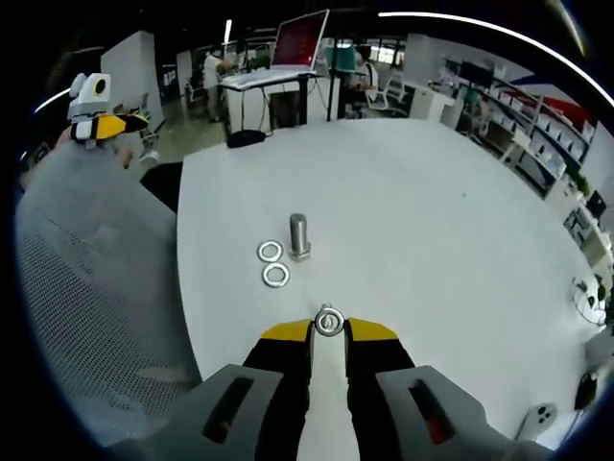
need width of the small silver washer at (x=275, y=283)
Give it in m. Roughly is fine. Just the number.
0.03
distance from camera to the small silver washer at (x=275, y=283) in m? Roughly is fine. Just the number.
0.24
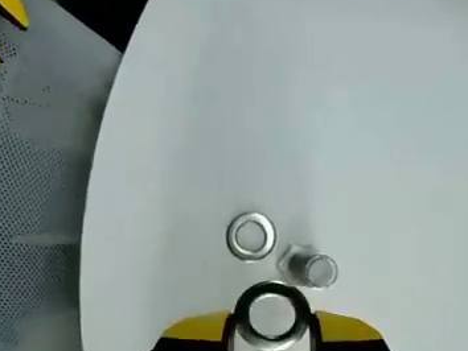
need width of the washer at (x=249, y=218)
Give it in m. Roughly is fine. Just the number.
0.04
distance from camera to the washer at (x=249, y=218) in m? Roughly is fine. Just the number.
0.21
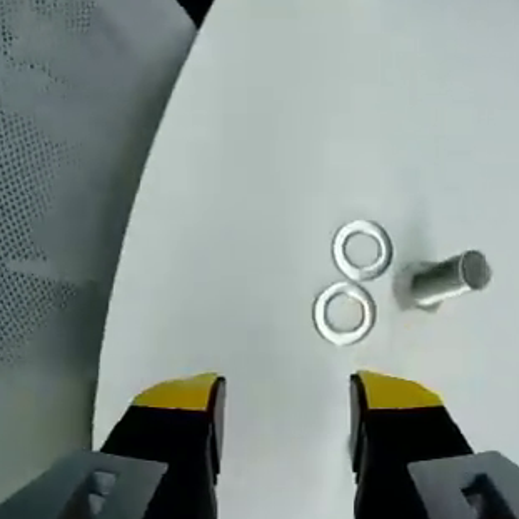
need width of the small washer at (x=359, y=227)
Give it in m. Roughly is fine. Just the number.
0.04
distance from camera to the small washer at (x=359, y=227) in m? Roughly is fine. Just the number.
0.21
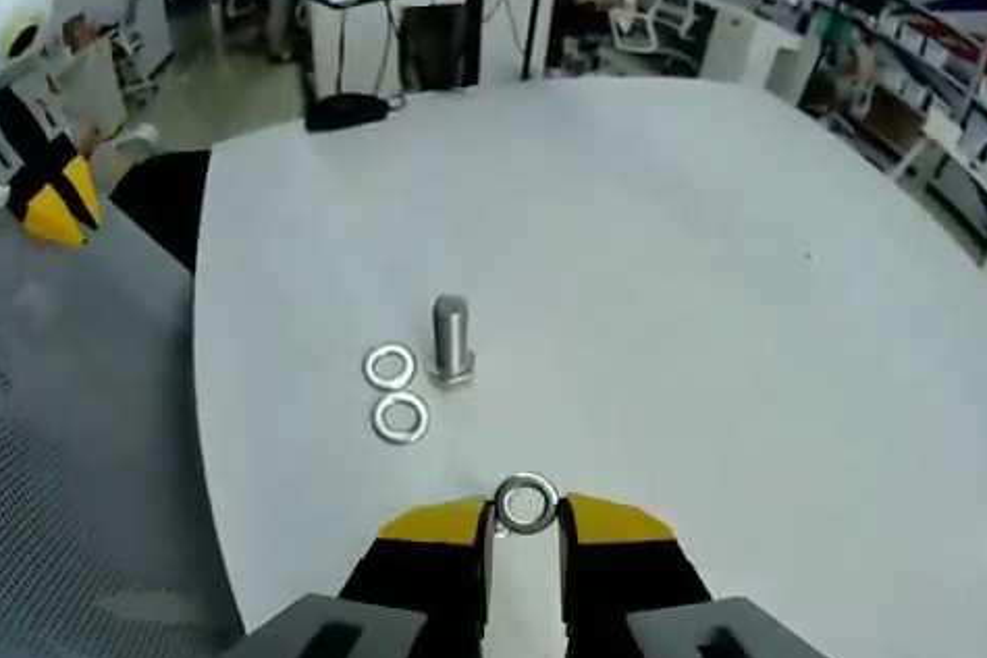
distance from camera to the small silver washer at (x=391, y=399) in m? Roughly is fine. Just the number.
0.27
